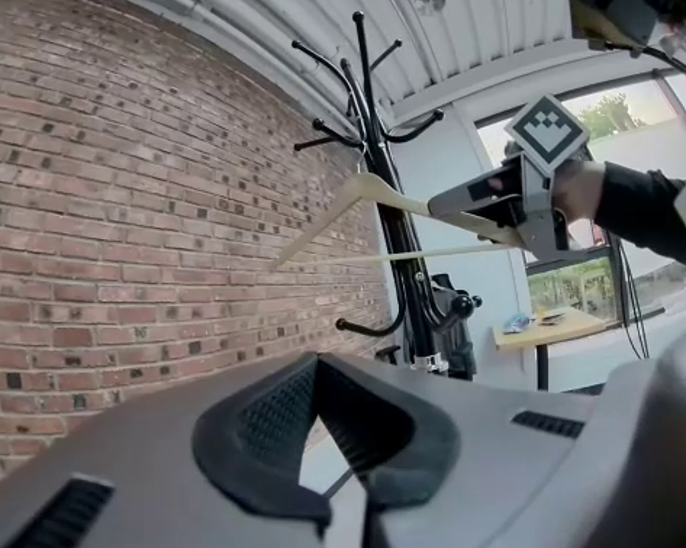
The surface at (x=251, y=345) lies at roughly 79.8 centimetres from the camera.
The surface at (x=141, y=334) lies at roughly 47.5 centimetres from the camera.
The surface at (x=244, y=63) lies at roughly 91.2 centimetres from the camera.
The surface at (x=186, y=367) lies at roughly 57.5 centimetres from the camera.
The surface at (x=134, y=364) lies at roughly 44.1 centimetres from the camera.
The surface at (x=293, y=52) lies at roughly 91.0 centimetres from the camera.
